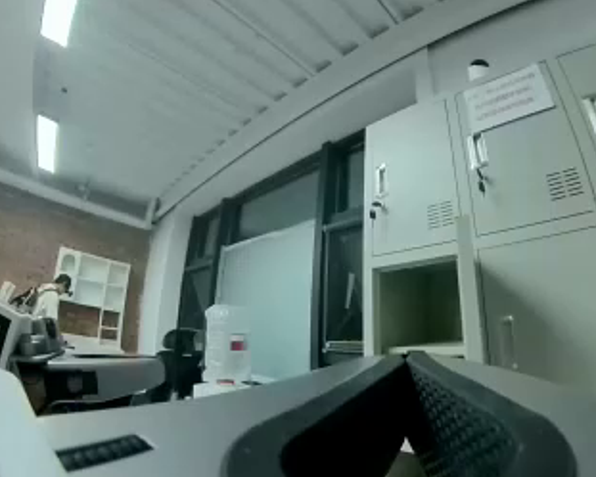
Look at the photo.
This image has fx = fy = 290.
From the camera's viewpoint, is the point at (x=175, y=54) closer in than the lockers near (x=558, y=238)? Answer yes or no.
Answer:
No
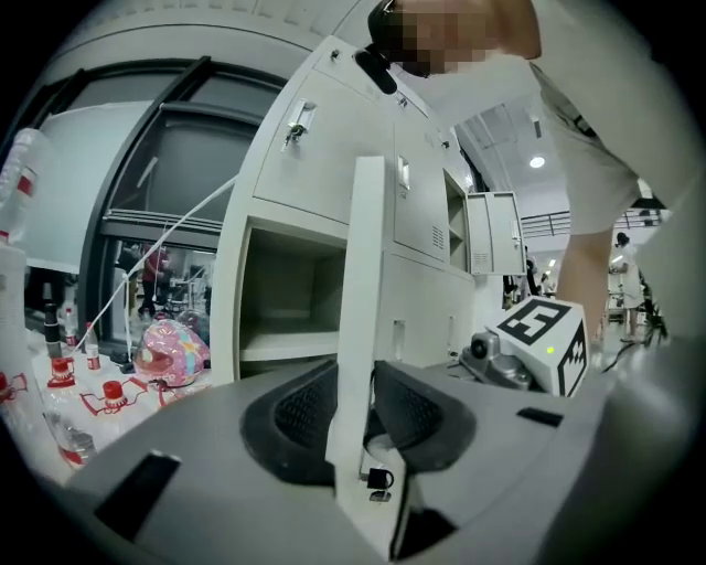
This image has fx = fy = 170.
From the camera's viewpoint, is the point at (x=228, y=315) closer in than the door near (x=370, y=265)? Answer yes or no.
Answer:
No
